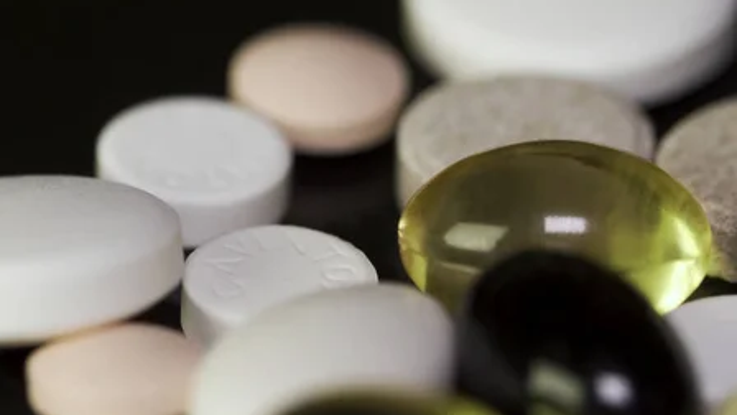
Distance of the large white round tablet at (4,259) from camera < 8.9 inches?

Yep.

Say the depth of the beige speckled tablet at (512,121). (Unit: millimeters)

The beige speckled tablet at (512,121) sits about 120 millimeters away.

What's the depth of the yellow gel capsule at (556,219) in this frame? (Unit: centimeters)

Roughly 10.6 centimeters.

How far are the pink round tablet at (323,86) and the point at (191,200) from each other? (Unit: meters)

approx 0.013 meters

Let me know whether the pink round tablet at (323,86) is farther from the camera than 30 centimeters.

Nope.

